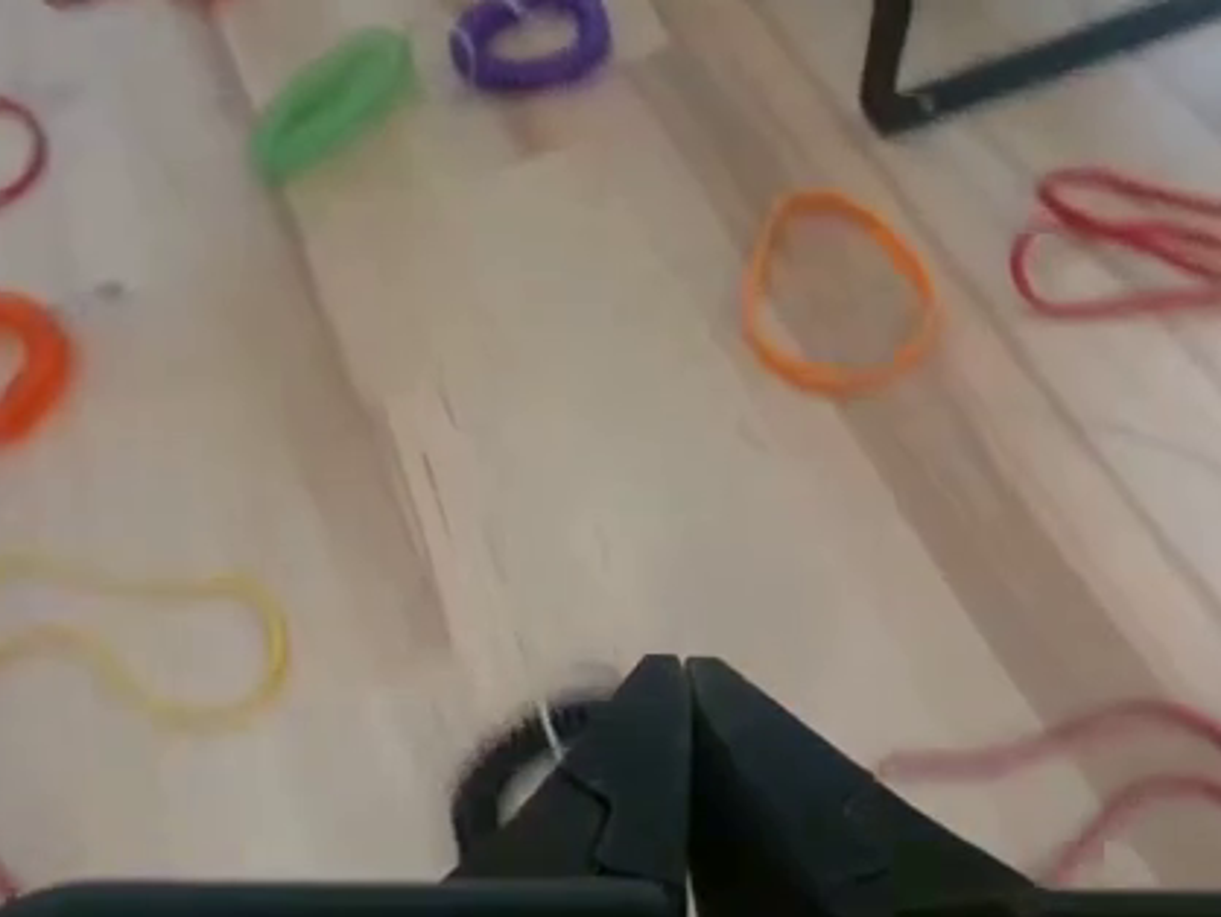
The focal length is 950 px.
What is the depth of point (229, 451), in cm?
25.0
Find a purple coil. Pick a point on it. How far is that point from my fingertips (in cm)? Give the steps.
Where the fingertips would meet: at (698, 694), depth ≈ 10.9 cm
Purple coil: at (500, 74), depth ≈ 29.9 cm
Forward = object depth - fingertip depth = 29.9 - 10.9 = 19.0 cm
Right of the fingertips ≈ -4.4 cm
Down from the fingertips ≈ -16.4 cm
Distance = sqrt(forward^2 + right^2 + down^2) = sqrt(19.0^2 + (-4.4)^2 + (-16.4)^2) = 25.5 cm
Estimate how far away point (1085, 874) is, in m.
0.189
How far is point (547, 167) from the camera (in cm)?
28.6
